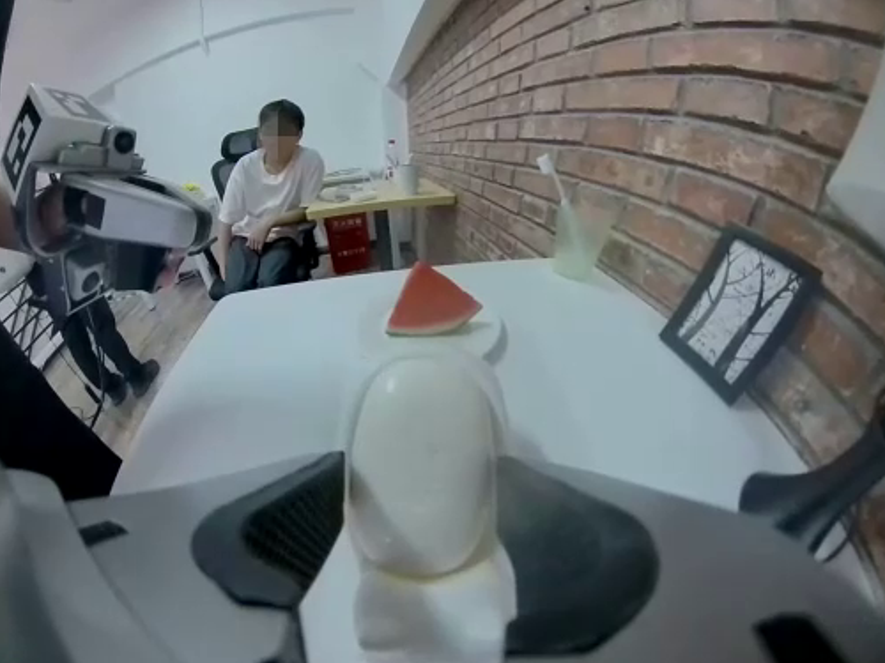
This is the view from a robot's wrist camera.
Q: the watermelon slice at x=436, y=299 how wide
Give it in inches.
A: The watermelon slice at x=436, y=299: about 2.5 in.
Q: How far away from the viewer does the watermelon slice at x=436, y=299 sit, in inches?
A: The depth is 9.4 in.
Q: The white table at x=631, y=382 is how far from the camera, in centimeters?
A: It's roughly 20.7 cm from the lens.
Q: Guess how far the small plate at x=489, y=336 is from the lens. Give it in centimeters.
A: Somewhere near 25.5 cm.
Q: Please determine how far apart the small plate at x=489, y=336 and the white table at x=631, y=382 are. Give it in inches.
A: Approximately 5.5 in.
